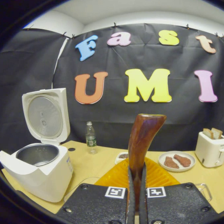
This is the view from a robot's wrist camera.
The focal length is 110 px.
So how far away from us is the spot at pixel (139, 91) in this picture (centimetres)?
79.0 cm.

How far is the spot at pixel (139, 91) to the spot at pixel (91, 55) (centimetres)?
64.1 cm.

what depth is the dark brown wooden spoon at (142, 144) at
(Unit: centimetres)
9.1 cm.

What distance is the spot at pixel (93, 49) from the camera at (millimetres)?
900 mm.

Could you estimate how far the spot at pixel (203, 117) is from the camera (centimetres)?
56.8 cm.

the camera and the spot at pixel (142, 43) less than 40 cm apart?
No.

